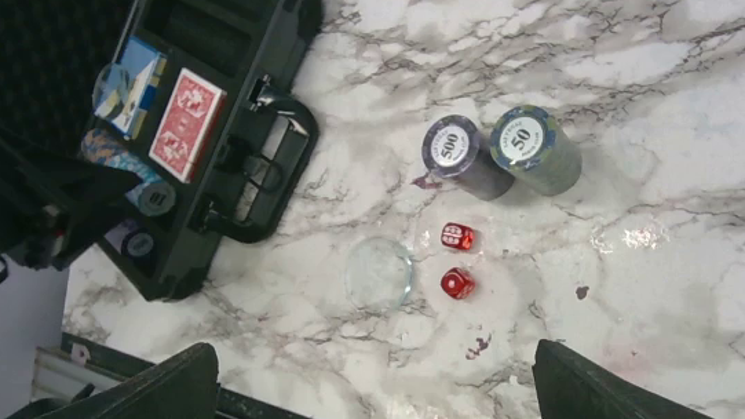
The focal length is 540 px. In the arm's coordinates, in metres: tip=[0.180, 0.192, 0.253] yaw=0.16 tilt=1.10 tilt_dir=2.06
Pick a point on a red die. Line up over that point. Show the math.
Red die: at (457, 283)
Spot straight below the gripper: (590, 357)
Gap right in the picture: about -0.084 m
Gap up in the picture: about 0.054 m
Picture right, in the arm's axes = (cos(yaw), sin(yaw)) = (cos(0.16), sin(0.16)) = (0.987, 0.159)
Picture up, in the arm's axes = (-sin(yaw), cos(yaw)) = (-0.159, 0.987)
Move = gap right * picture right + gap up * picture up = -0.084 * (0.987, 0.159) + 0.054 * (-0.159, 0.987) = (-0.091, 0.040) m
Goal = tip + move = (0.180, 0.192) + (-0.091, 0.040) = (0.089, 0.232) m
Distance to move = sqrt((-0.091)^2 + 0.040^2) = 0.099 m
Lined up to begin with (within 0.02 m)? 0.099 >= 0.02, so no
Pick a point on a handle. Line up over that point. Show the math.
Handle: at (292, 155)
Spot straight below the gripper: (590, 357)
Gap right in the picture: about -0.238 m
Gap up in the picture: about 0.181 m
Picture right, in the arm's axes = (cos(yaw), sin(yaw)) = (cos(0.16), sin(0.16)) = (0.987, 0.159)
Picture up, in the arm's axes = (-sin(yaw), cos(yaw)) = (-0.159, 0.987)
Move = gap right * picture right + gap up * picture up = -0.238 * (0.987, 0.159) + 0.181 * (-0.159, 0.987) = (-0.264, 0.141) m
Goal = tip + move = (0.180, 0.192) + (-0.264, 0.141) = (-0.084, 0.333) m
Distance to move = sqrt((-0.264)^2 + 0.141^2) = 0.299 m
Lined up to begin with (within 0.02 m)? 0.299 >= 0.02, so no
